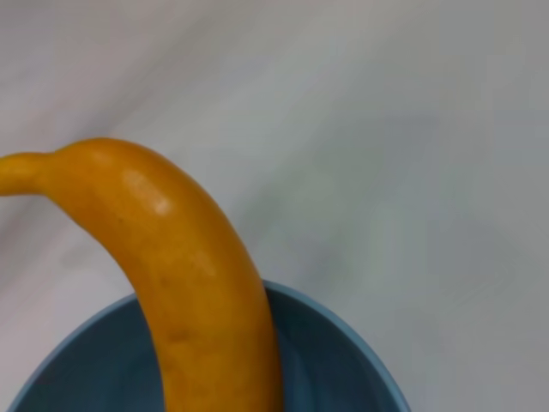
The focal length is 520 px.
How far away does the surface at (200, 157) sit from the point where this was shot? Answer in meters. 0.367 meters
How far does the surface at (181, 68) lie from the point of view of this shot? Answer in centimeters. 44.0 centimeters
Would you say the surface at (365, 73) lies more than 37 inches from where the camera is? no
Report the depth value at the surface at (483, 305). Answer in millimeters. 253 millimeters
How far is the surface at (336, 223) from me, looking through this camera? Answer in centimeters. 30.4 centimeters
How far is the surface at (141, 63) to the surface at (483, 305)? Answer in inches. 13.7 inches
